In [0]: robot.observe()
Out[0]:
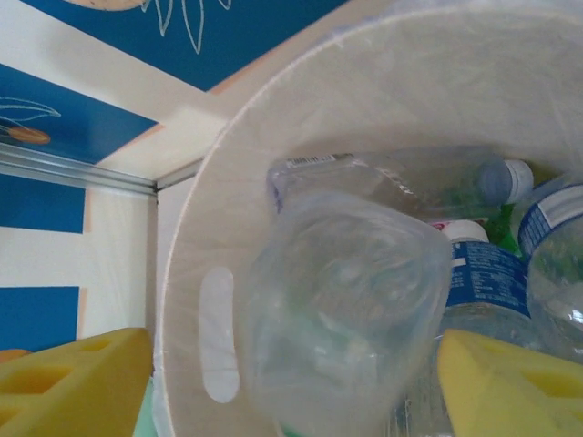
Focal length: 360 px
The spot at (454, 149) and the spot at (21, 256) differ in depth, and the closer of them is the spot at (454, 149).
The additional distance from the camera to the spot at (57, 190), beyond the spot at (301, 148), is 19 inches.
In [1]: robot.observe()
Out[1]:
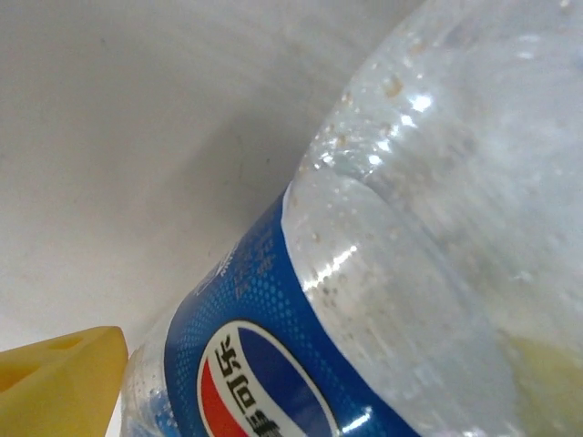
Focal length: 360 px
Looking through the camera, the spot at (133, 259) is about 5 inches away.
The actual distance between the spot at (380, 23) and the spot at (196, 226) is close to 3 inches.
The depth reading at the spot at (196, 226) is 4 inches.
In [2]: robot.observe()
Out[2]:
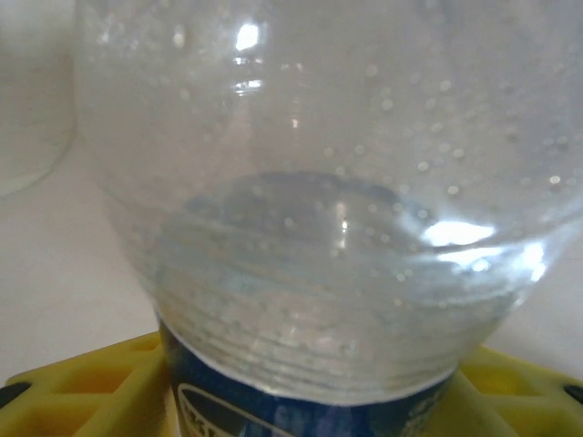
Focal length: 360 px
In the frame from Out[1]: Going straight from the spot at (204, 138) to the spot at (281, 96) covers 1 inch.
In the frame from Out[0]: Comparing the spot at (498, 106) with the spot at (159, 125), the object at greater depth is the spot at (159, 125).
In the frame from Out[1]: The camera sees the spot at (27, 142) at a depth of 4 inches.
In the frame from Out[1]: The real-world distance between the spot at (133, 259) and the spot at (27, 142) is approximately 2 inches.
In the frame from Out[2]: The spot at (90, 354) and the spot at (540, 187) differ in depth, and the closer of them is the spot at (90, 354).
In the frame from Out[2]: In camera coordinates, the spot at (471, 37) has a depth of 6 inches.
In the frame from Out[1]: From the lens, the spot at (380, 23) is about 3 inches away.
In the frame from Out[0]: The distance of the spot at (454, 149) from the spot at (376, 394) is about 7 inches.
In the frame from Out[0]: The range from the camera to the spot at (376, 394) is 7 inches.
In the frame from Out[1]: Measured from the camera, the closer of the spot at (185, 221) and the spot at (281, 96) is the spot at (281, 96).
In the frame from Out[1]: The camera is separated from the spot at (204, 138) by 4 inches.
